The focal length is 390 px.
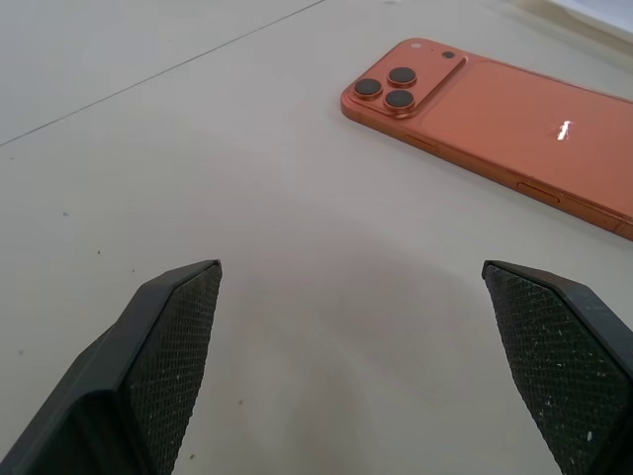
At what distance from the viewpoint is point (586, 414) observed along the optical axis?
6.3cm

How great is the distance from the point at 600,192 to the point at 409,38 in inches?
6.26

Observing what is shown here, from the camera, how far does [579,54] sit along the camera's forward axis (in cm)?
22.5

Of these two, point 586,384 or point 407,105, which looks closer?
point 586,384

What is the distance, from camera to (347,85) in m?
0.23

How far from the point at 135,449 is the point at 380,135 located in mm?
179

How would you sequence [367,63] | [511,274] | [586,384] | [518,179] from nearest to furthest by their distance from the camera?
[586,384] < [511,274] < [518,179] < [367,63]

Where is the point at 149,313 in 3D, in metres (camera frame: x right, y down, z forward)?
(-0.029, 0.013, 0.067)

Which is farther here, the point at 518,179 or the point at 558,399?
the point at 518,179

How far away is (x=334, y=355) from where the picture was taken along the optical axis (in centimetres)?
12.2

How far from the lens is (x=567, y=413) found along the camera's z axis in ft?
0.22

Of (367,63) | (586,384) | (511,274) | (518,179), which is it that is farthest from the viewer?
(367,63)

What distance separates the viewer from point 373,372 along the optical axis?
116 millimetres

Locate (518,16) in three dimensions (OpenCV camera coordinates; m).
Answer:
(0.133, -0.147, 0.255)

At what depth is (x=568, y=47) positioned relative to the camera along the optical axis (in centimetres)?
23.0

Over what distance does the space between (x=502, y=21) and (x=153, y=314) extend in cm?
28.6

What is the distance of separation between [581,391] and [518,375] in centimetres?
2.2

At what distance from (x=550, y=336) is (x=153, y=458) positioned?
73 millimetres

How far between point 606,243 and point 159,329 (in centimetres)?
16.4

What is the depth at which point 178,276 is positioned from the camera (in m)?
0.08

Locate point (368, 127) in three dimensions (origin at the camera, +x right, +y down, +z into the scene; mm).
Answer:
(27, -59, 207)

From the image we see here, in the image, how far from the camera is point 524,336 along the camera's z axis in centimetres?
8.3
